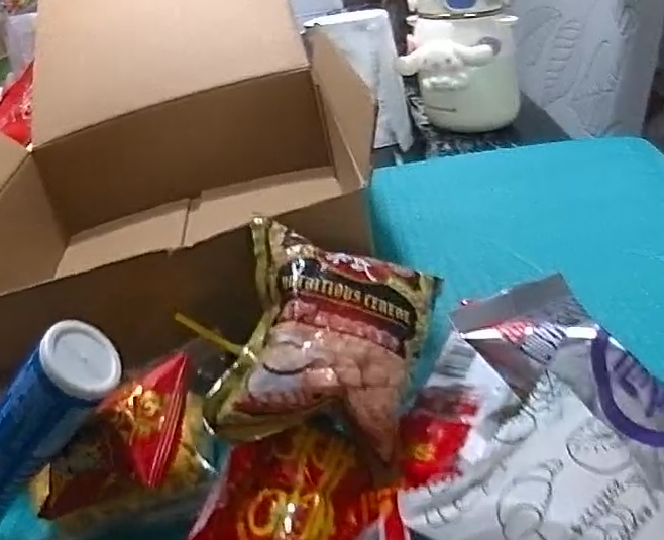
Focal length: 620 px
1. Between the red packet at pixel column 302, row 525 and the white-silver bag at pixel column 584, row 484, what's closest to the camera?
the white-silver bag
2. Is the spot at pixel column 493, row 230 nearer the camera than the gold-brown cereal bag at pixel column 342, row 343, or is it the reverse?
the gold-brown cereal bag at pixel column 342, row 343
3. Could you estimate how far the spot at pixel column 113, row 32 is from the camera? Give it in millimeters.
497 millimetres
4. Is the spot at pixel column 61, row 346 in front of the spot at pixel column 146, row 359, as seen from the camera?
yep
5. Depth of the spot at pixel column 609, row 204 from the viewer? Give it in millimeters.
386 millimetres
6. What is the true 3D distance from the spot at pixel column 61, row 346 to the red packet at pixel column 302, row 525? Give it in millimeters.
98 millimetres
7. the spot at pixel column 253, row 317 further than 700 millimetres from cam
nope
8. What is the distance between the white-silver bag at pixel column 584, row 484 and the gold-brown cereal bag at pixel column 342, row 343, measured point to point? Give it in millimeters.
93 millimetres
